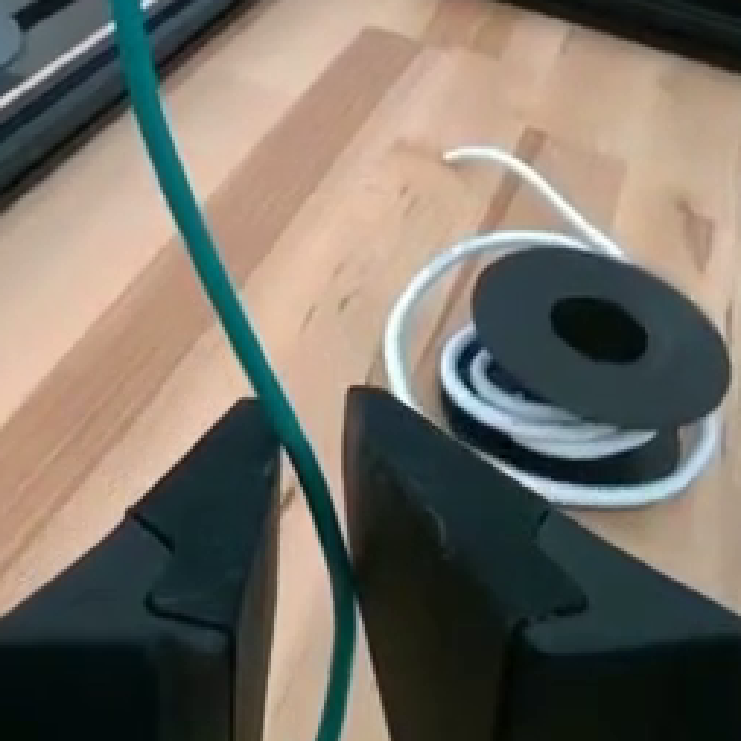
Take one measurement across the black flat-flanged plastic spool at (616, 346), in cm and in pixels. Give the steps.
Physical size ≈ 6.6 cm
Endpoints: (479, 278), (719, 398)
Apparent size = sqrt((719 - 479)^2 + (398 - 278)^2) = 268 px
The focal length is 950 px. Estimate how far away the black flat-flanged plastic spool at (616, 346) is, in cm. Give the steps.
Depth = focal length * physical size / apparent size = 950 * 6.6 / 268 = 23.4 cm
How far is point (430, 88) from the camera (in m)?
0.41
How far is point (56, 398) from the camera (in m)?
0.25
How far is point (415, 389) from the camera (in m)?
0.27
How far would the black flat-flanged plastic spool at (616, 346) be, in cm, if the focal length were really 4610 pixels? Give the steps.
Depth = focal length * physical size / apparent size = 4610 * 6.6 / 268 = 113.5 cm
